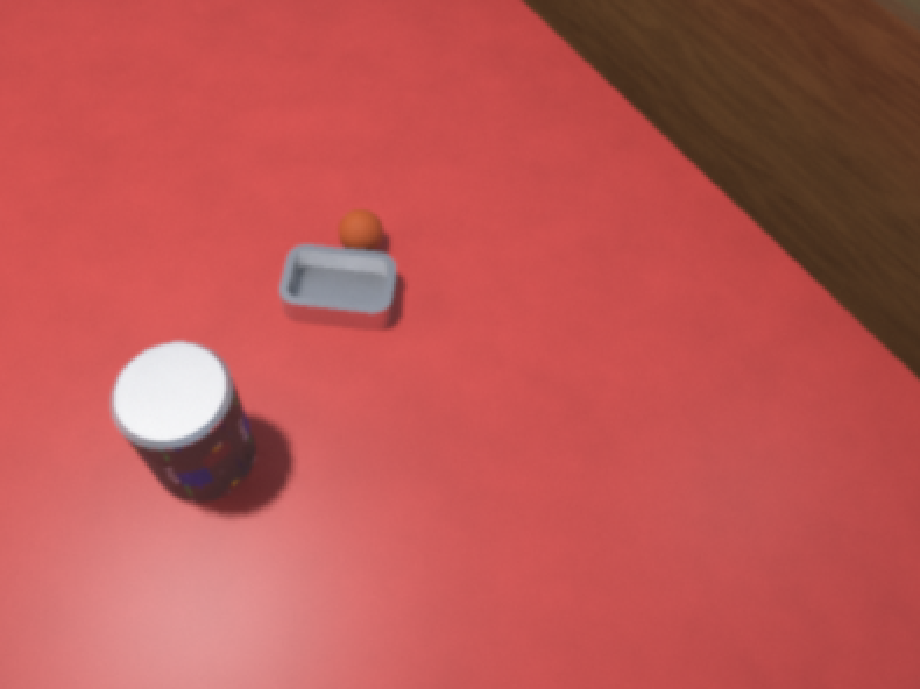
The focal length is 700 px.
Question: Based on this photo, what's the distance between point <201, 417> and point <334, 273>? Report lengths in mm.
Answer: 221

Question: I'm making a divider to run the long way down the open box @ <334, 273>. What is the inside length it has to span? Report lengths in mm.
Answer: 79

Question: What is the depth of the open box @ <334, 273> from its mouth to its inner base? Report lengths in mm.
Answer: 21

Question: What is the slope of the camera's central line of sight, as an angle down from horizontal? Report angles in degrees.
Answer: 59

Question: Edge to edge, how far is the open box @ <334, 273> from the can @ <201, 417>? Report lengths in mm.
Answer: 95

